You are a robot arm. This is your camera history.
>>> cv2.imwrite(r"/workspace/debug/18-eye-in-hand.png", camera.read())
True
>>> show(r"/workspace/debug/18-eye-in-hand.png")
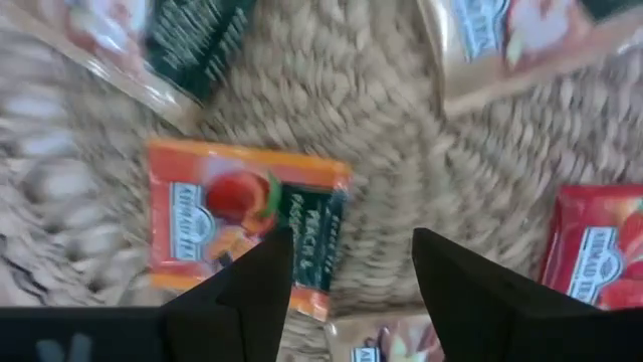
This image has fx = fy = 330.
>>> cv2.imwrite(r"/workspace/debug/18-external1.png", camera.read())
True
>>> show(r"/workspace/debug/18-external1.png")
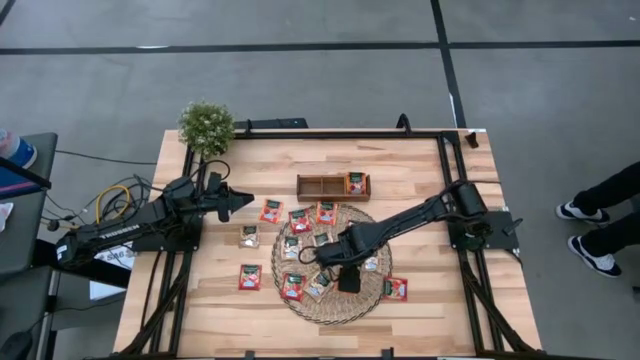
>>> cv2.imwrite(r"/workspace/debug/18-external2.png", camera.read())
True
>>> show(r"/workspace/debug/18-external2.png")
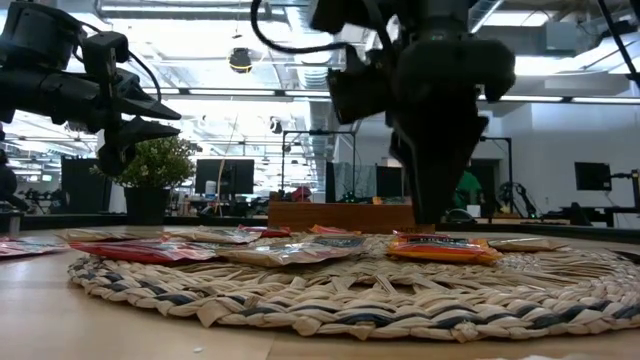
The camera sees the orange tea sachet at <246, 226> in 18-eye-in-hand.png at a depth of 126 mm.
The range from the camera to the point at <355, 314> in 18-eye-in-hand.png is 138 mm.
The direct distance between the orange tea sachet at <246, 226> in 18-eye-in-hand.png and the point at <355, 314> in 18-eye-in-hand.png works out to 59 mm.
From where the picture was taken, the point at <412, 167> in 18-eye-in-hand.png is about 119 mm away.
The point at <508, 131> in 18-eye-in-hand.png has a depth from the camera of 113 mm.
